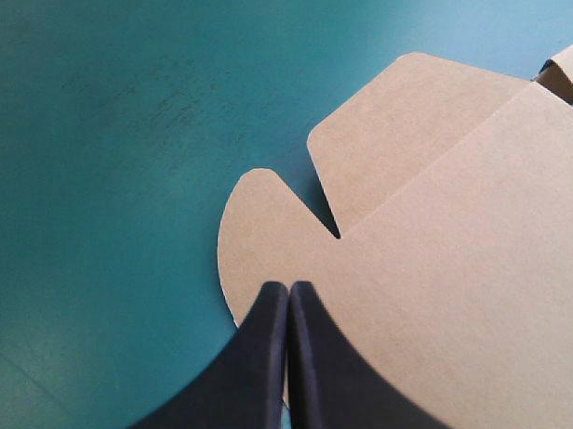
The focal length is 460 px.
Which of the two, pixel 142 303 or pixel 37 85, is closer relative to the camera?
pixel 142 303

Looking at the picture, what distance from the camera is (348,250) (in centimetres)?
33.2

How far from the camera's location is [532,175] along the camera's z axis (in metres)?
0.309

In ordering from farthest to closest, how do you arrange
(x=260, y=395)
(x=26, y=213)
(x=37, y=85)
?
1. (x=37, y=85)
2. (x=26, y=213)
3. (x=260, y=395)

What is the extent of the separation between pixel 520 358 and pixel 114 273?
0.292m

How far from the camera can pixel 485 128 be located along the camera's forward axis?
12.93 inches

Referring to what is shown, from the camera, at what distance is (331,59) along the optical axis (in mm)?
480

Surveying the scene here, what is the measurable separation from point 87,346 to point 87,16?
38.8 centimetres

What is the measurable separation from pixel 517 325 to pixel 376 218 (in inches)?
4.32

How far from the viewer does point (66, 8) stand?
0.537 metres

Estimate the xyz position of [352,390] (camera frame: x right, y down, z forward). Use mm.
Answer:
(10, 27, 74)

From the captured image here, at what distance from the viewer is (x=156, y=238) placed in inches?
15.08

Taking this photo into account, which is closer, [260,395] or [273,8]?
[260,395]

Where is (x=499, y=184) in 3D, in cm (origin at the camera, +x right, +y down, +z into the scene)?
(14.4, -2.1, 31.4)

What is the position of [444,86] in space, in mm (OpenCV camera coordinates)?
(121, -98, 352)

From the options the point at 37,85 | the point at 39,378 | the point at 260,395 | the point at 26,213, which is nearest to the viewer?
the point at 260,395

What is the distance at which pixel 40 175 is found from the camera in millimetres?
419

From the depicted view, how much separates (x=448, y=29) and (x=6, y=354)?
1.668 ft

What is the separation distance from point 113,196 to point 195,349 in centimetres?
15.8

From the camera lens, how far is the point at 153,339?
13.45 inches

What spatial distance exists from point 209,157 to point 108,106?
12.7 centimetres

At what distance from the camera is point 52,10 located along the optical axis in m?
0.536
